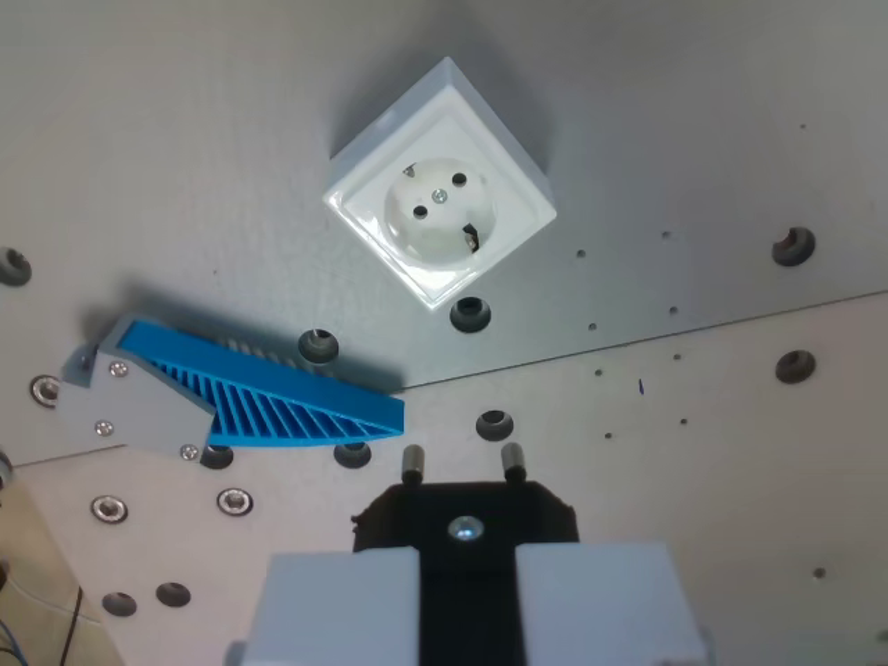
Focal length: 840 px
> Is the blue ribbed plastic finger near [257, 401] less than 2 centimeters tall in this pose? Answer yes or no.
No
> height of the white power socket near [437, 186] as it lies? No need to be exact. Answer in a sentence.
I'd say 5 centimeters.
